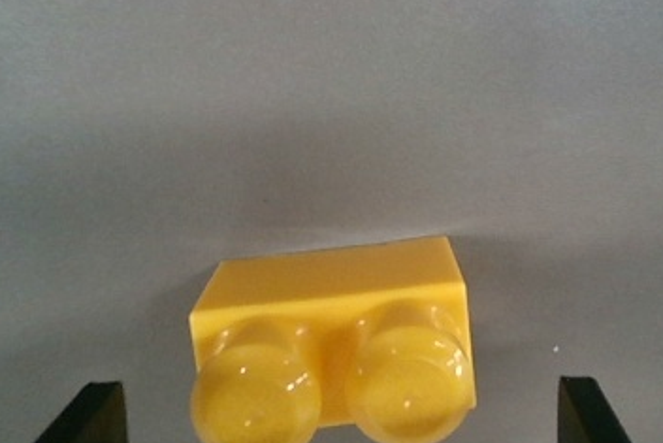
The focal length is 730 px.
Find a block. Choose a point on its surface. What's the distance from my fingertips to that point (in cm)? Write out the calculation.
Where the fingertips would meet: at (346, 393), depth: about 16.4 cm
Block: at (313, 340), depth: about 16.4 cm
Ahead = object depth - fingertip depth = 16.4 - 16.4 = 0.0 cm
Right of the fingertips: about -0.7 cm
Down from the fingertips: about -1.2 cm
Straight-line distance = sqrt(ahead^2 + right^2 + down^2) = sqrt(0.0^2 + (-0.7)^2 + (-1.2)^2) = 1.4 cm
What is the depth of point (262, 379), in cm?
14.7
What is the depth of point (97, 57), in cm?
18.7
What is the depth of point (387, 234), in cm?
19.8
